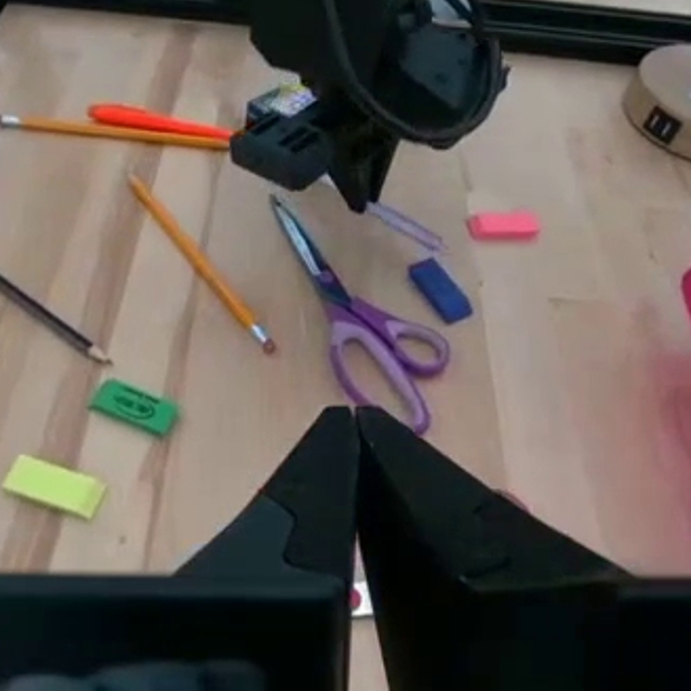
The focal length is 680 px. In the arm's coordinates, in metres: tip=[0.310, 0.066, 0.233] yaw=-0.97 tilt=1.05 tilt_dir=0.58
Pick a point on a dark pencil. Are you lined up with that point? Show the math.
Dark pencil: at (11, 291)
Going straight down, the gripper lands: below the image
Error right in the image ≈ -0.171 m
Error up in the image ≈ 0.226 m
Image right, in the arm's axes = (cos(yaw), sin(yaw)) = (cos(-0.97), sin(-0.97)) = (0.565, -0.825)
Image up, in the arm's axes = (-sin(yaw), cos(yaw)) = (0.825, 0.565)
Move = error right × image right + error up × image up = -0.171 × (0.565, -0.825) + 0.226 × (0.825, 0.565) = (0.090, 0.269) m
Target = tip + move = (0.310, 0.066) + (0.090, 0.269) = (0.400, 0.335) m
Length of the move = √(0.090² + 0.269²) = 0.284 m
Lined up (within 0.02 m)? 0.284 ≥ 0.02, so no
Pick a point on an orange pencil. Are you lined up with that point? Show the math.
Orange pencil: at (150, 203)
Going straight down, the gripper lands: below the image
Error right in the image ≈ -0.095 m
Error up in the image ≈ 0.312 m
Image right, in the arm's axes = (cos(yaw), sin(yaw)) = (cos(-0.97), sin(-0.97)) = (0.565, -0.825)
Image up, in the arm's axes = (-sin(yaw), cos(yaw)) = (0.825, 0.565)
Move = error right × image right + error up × image up = -0.095 × (0.565, -0.825) + 0.312 × (0.825, 0.565) = (0.204, 0.255) m
Target = tip + move = (0.310, 0.066) + (0.204, 0.255) = (0.514, 0.321) m
Length of the move = √(0.204² + 0.255²) = 0.327 m
Lined up (within 0.02 m)? 0.327 ≥ 0.02, so no
